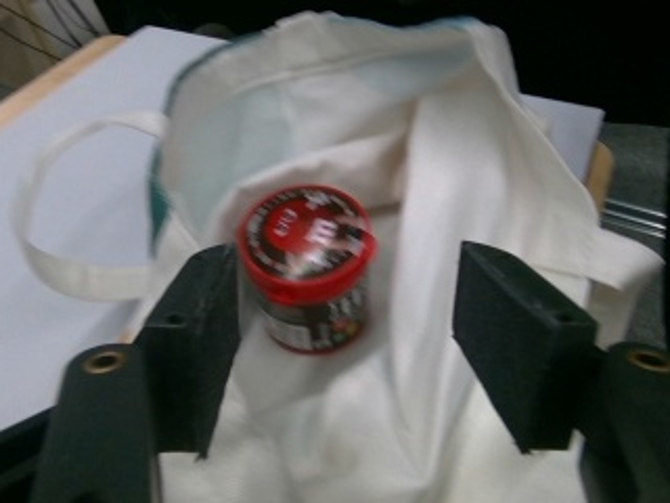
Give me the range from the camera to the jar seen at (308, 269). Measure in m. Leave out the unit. 0.206
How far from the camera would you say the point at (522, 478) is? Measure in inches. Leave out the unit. 8.0
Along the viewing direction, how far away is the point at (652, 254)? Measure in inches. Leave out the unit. 9.2
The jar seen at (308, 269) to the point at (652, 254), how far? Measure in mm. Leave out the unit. 170
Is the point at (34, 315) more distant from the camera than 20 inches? No.
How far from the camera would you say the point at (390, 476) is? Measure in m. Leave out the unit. 0.200
